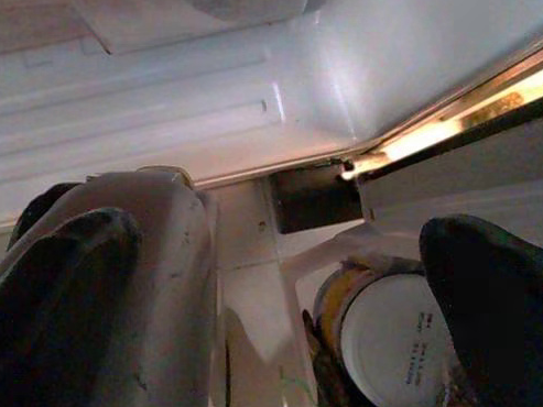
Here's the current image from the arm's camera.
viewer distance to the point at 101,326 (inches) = 3.2
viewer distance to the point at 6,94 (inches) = 13.3
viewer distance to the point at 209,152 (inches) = 14.3
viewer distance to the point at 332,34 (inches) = 13.5
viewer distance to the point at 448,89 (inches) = 9.9
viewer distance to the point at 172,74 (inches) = 13.5
